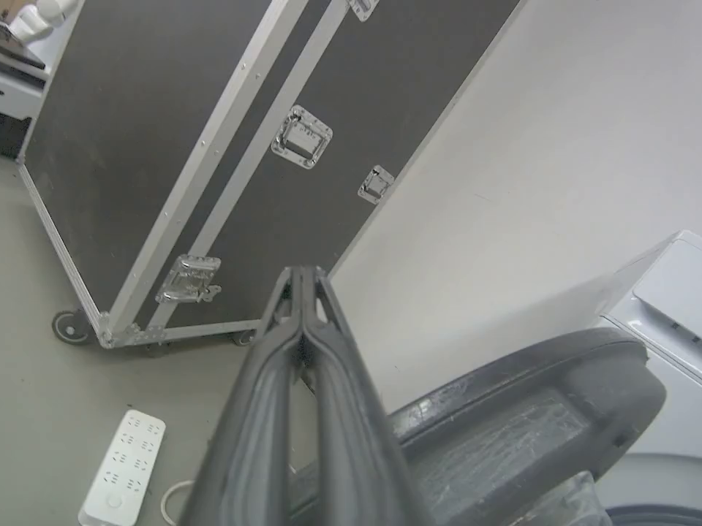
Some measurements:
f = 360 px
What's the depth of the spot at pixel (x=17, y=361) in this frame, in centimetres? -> 73.5 cm.
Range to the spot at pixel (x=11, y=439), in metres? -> 0.610 m.
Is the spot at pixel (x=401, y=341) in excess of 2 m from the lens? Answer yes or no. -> No.
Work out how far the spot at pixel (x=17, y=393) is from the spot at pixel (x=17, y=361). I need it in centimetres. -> 9.3 cm.
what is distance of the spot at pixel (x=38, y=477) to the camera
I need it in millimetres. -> 588 mm.
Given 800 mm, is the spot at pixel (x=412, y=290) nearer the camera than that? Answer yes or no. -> No.
